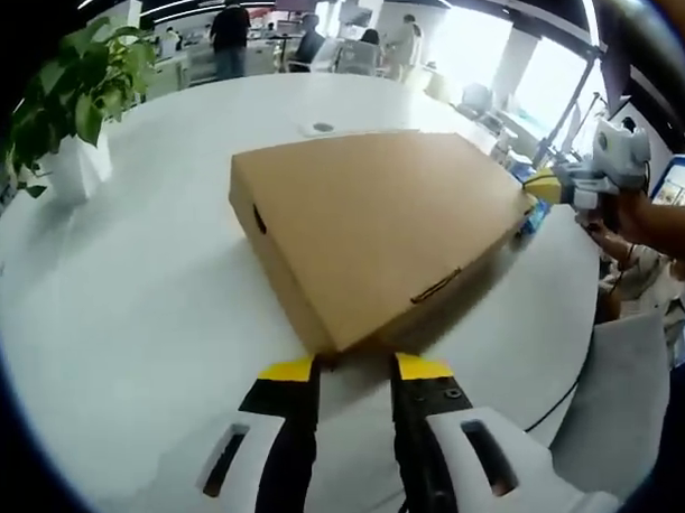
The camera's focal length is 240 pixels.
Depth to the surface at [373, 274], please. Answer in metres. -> Roughly 0.111 metres
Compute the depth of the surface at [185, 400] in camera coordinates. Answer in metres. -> Roughly 0.124 metres
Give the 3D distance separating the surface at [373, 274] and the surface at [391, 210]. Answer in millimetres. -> Roughly 50 millimetres
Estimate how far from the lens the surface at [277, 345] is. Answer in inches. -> Roughly 6.6 inches
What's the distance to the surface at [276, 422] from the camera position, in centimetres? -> Roughly 5.8 centimetres
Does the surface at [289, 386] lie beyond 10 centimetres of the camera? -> Nope
